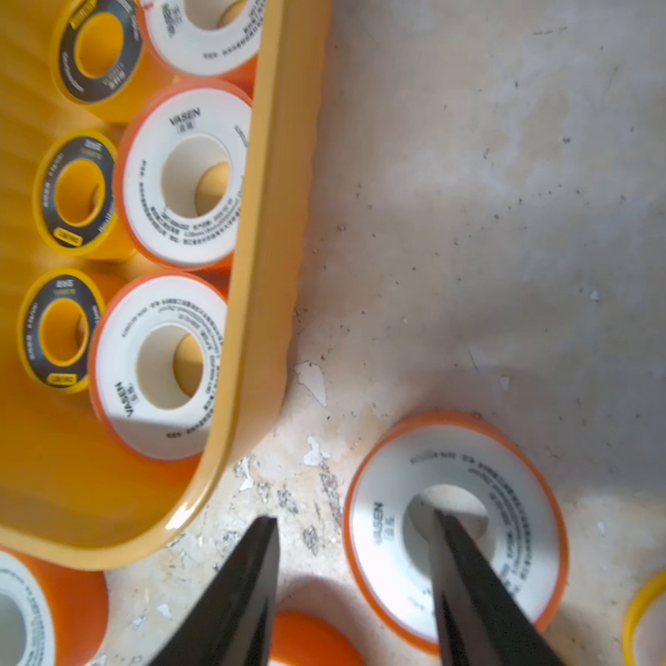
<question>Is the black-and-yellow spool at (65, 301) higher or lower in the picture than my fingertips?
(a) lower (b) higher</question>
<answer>(b)</answer>
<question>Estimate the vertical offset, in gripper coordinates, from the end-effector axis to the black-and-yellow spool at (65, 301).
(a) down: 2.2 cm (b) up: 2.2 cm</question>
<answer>(b)</answer>
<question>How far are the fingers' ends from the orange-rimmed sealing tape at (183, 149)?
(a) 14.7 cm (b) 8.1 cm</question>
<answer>(a)</answer>
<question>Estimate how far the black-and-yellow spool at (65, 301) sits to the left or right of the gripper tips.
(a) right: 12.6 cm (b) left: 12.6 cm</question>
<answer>(b)</answer>
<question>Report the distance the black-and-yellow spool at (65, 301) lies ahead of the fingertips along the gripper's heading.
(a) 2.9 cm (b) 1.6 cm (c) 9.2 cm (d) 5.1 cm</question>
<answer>(c)</answer>
